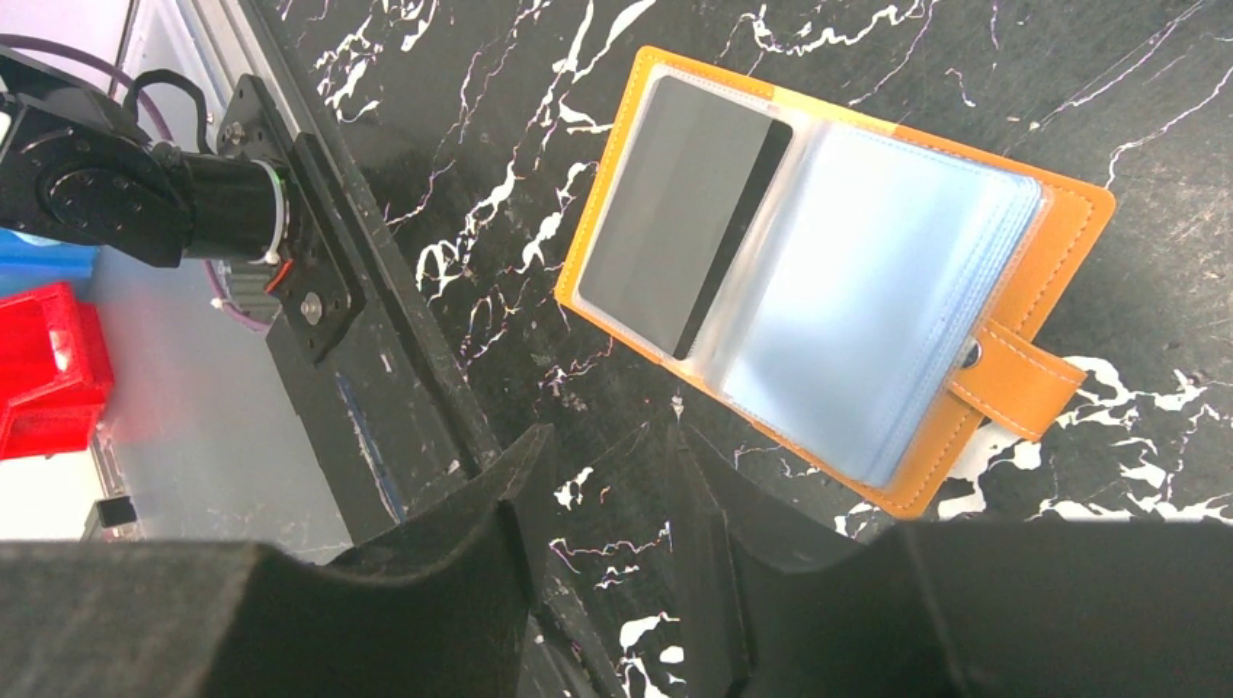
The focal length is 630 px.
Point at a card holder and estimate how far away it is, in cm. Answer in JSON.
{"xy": [810, 246], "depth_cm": 19.0}
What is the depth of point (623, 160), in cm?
22.9
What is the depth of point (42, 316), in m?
0.64
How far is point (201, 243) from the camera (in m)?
0.36
